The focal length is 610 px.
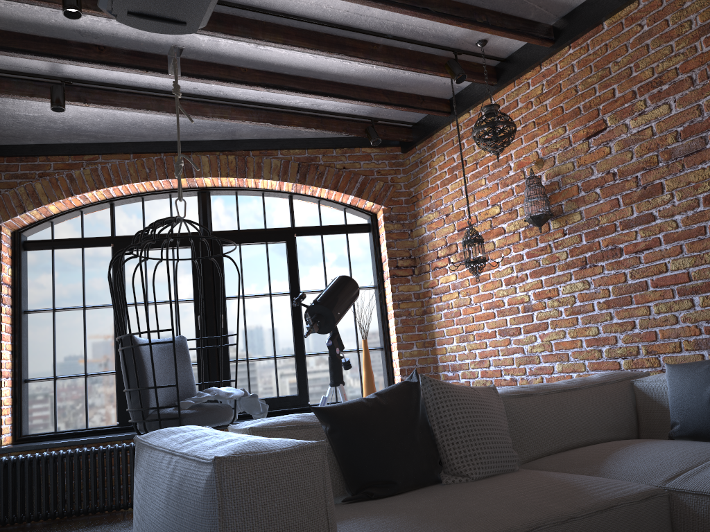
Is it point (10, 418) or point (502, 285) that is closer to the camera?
point (502, 285)

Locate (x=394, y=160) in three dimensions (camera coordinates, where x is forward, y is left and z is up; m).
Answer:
(5.19, -0.33, 0.93)

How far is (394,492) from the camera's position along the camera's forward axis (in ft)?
6.40

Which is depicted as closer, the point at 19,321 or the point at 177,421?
the point at 177,421

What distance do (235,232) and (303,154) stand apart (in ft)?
2.82

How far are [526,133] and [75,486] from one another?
3750 millimetres

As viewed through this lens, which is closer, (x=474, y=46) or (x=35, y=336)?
(x=474, y=46)

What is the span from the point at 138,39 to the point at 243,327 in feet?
130

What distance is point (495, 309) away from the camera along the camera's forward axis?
4.22m

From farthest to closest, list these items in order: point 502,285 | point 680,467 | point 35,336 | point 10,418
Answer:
point 35,336 > point 10,418 > point 502,285 > point 680,467

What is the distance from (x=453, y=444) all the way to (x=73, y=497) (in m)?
3.17

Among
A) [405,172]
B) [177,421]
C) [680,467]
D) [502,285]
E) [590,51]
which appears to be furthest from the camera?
[405,172]

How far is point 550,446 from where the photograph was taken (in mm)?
2541

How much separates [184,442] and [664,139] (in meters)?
2.70

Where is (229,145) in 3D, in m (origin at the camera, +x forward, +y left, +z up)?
(4.92, 1.00, 1.00)

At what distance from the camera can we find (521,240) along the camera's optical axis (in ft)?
13.1

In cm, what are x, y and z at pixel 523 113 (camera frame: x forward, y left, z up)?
(397, -109, 101)

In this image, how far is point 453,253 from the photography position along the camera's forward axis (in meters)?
4.62

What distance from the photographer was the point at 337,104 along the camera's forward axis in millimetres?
4479

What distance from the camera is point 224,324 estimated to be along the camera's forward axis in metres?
4.94

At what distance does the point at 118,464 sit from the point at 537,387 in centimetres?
293

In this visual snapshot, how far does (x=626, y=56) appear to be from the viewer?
3288mm

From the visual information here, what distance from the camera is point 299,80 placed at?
3998 mm
